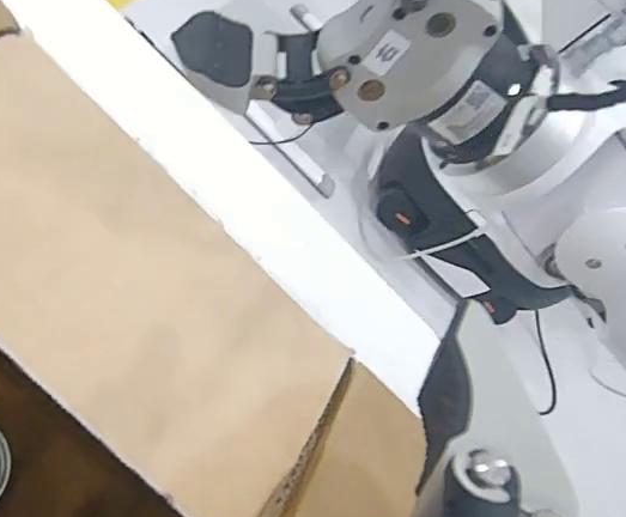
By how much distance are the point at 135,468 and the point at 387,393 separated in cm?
14.3

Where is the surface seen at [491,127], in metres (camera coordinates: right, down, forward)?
(0.081, -0.060, 0.292)

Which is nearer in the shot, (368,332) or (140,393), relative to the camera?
(140,393)

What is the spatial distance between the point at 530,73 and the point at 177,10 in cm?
183.1

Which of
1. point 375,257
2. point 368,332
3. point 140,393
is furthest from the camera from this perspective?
point 375,257

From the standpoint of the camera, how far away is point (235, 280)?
0.277 metres

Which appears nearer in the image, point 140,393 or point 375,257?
point 140,393

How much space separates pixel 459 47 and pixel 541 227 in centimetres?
11.8

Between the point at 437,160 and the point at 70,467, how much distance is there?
275 millimetres

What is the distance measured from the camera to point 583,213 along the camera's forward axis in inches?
12.78

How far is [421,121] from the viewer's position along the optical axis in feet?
0.968

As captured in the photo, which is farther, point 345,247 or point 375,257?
point 375,257

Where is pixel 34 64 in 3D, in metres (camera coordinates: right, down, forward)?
(-0.128, -0.093, 0.250)

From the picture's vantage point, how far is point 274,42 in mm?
292

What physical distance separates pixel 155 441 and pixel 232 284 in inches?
3.42

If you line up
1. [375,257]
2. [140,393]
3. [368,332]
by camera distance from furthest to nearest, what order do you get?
1. [375,257]
2. [368,332]
3. [140,393]

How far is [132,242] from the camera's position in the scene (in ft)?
0.814

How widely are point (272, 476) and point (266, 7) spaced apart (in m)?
2.287

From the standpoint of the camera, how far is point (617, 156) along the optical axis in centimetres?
31.4

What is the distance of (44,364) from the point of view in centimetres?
20.0

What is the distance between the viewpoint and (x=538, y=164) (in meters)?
0.302

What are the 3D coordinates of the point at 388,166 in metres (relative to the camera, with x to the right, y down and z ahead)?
(0.241, -0.299, 2.002)

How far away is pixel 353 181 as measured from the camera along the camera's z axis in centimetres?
203.2
